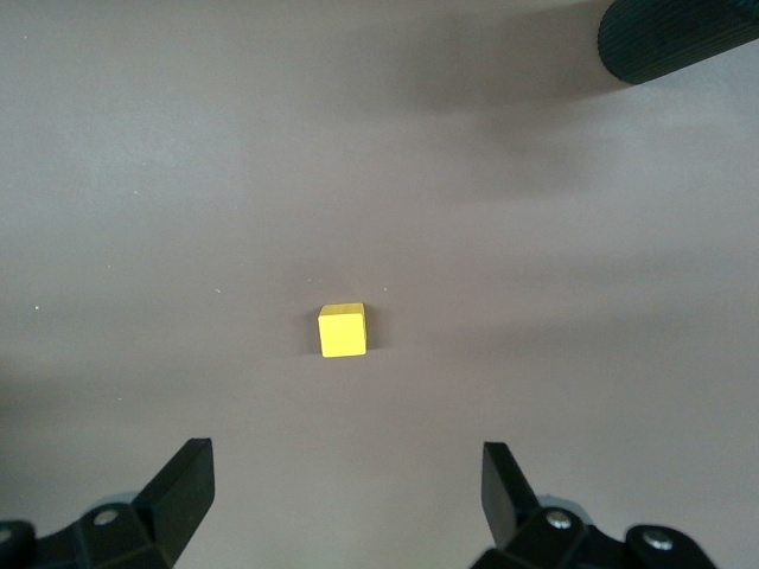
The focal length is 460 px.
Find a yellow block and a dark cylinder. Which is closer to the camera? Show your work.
Yellow block: at (340, 320), depth ≈ 50.6 cm
Dark cylinder: at (649, 38), depth ≈ 40.7 cm
Compare the depths: 40.7 < 50.6
Closer: dark cylinder
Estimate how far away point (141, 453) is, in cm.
59.5
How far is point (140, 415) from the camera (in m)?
0.584
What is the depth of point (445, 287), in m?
0.555
